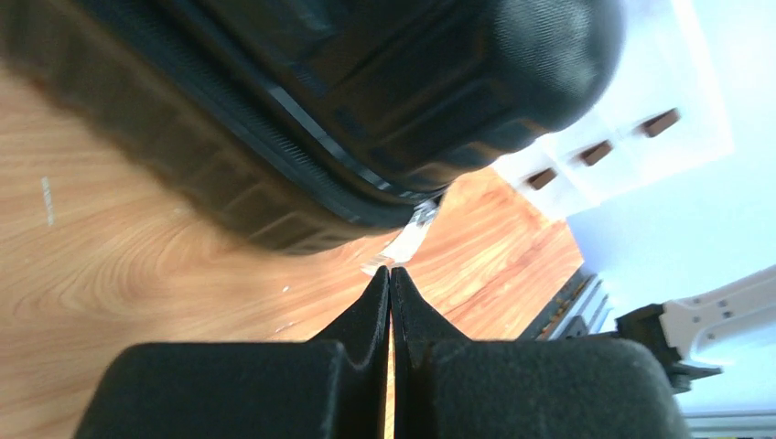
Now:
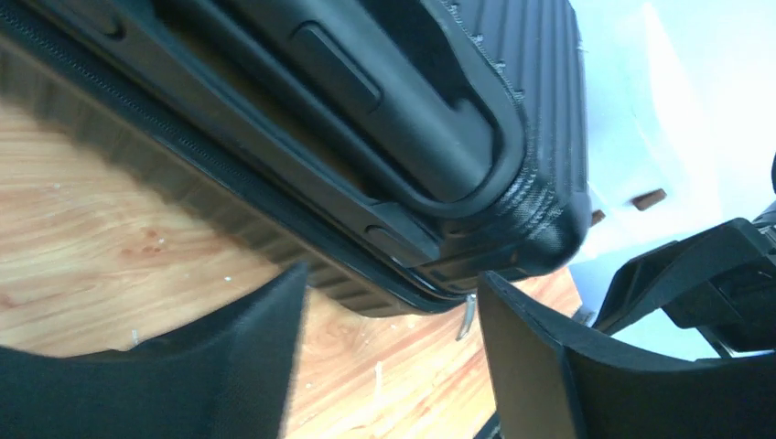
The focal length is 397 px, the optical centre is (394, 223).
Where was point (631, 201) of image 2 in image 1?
[640, 127]
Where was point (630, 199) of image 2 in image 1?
[639, 125]
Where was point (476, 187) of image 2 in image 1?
out of view
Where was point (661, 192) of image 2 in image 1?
[675, 112]
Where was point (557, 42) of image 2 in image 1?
out of view
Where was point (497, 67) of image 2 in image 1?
out of view
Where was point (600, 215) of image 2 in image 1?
[607, 147]
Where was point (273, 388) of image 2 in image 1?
on the gripper
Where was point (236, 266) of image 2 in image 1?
hidden
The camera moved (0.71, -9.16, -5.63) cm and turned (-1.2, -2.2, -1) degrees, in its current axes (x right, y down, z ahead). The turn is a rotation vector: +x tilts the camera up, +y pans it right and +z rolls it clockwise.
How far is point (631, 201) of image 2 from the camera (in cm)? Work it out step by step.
Same point in image 1: (640, 127)
Lens distortion: small
Corrected for the turn = (640, 127) rotated by (1.2, 2.2, 1) degrees = (665, 120)
Disparity in y = 120 - 201 = -81 px
Pixels from centre = 120 - 223 = -103 px
Depth = (focal length × move down - pixels from centre × move ahead) / disparity = (397 × (-9.16) - (-103) × (-5.63)) / (-81) = (-3636.52 - 579.89) / (-81) = -4216.41 / (-81) = 52.1 cm
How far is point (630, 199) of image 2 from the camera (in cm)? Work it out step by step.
Same point in image 1: (639, 125)
Lens distortion: small
Corrected for the turn = (639, 125) rotated by (1.2, 2.2, 1) degrees = (664, 118)
Disparity in y = 118 - 199 = -81 px
Pixels from centre = 118 - 223 = -105 px
Depth = (focal length × move down - pixels from centre × move ahead) / disparity = (397 × (-9.16) - (-105) × (-5.63)) / (-81) = (-3636.52 - 591.15) / (-81) = -4227.67 / (-81) = 52.2 cm
